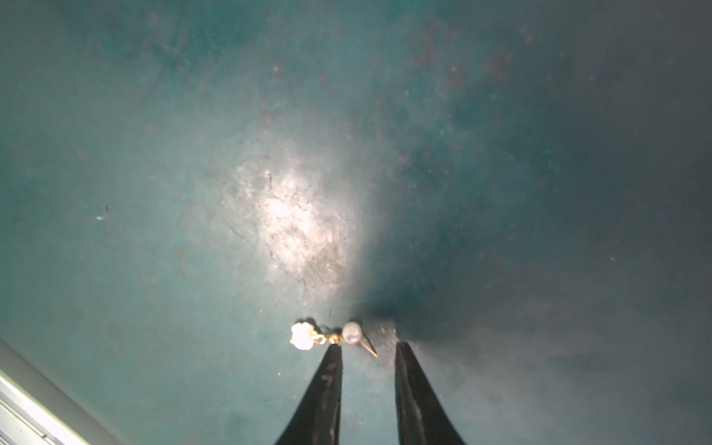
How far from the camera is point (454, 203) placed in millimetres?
94

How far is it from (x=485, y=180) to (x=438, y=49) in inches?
1.76

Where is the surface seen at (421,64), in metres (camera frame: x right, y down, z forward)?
(0.022, -0.050, 0.086)

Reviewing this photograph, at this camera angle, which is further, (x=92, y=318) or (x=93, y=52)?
(x=92, y=318)

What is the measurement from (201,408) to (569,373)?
17.6cm

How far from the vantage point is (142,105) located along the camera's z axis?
0.10 m

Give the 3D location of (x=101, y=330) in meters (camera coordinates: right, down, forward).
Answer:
(-0.134, 0.054, 0.130)

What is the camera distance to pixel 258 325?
117mm

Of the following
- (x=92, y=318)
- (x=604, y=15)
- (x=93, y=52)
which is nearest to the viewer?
(x=604, y=15)

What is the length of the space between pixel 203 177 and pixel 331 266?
0.211 feet

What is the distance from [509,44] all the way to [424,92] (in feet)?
0.10

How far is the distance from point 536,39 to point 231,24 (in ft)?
0.34

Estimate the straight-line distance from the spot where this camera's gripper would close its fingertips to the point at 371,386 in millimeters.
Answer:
30

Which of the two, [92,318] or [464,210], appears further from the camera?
[92,318]

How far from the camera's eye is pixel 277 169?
0.328ft

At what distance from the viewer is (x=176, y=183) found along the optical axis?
0.352ft

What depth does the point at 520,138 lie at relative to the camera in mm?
86

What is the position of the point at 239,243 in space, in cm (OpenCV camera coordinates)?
(-5.1, 0.9, 10.9)

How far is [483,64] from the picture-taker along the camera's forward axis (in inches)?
3.27

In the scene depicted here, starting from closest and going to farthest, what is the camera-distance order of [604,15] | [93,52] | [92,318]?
1. [604,15]
2. [93,52]
3. [92,318]

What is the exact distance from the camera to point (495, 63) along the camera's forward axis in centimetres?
8.3

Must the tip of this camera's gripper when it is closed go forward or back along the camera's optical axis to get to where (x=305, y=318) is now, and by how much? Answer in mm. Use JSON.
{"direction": "forward", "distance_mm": 18}

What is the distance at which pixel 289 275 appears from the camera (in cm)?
10.9

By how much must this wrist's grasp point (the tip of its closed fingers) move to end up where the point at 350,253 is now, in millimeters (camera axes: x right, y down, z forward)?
(-8, -38, 9)

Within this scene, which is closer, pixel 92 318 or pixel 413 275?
pixel 413 275

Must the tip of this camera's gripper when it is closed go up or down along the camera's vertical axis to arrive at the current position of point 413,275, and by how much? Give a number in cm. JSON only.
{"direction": "up", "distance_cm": 3.0}

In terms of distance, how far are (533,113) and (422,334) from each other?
0.289 ft
